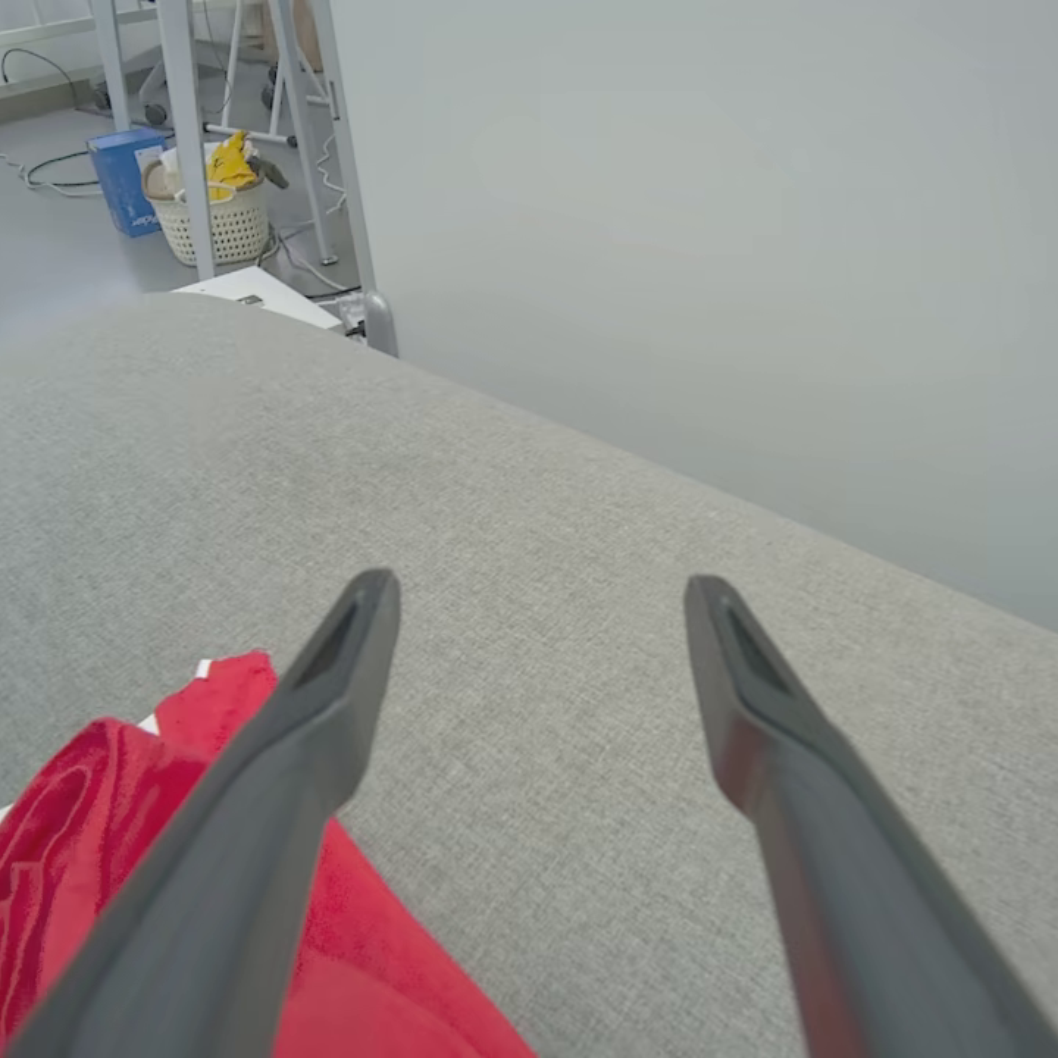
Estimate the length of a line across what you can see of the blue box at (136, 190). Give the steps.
Physical size ≈ 23.0 cm
Opposite edges: (124, 131), (145, 232)
Size in pixels = √((145 − 124)² + (232 − 131)²) = 103 px
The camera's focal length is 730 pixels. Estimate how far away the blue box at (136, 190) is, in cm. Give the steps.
Depth = focal length × physical size / size in pixels = 730 × 23.0 / 103 = 163.0 cm
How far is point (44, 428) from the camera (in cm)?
43.3
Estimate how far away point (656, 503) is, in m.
0.380
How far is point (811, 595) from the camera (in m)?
0.330
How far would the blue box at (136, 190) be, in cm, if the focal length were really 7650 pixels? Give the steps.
Depth = focal length × physical size / size in pixels = 7650 × 23.0 / 103 = 1708.3 cm
